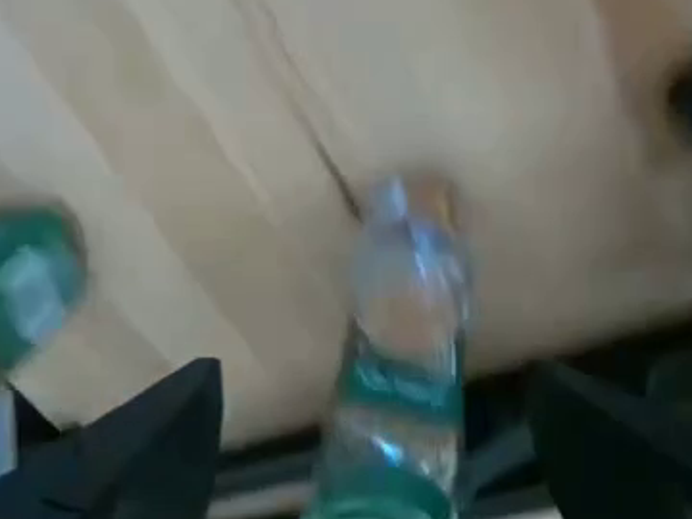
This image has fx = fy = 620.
Query: I want to touch the green-topped jar near x=389, y=420. How should I move, in my own frame? Tell me briefly.
Result: 1.0 cm right, 5.0 cm down and 6.5 cm forward, gripper frame.
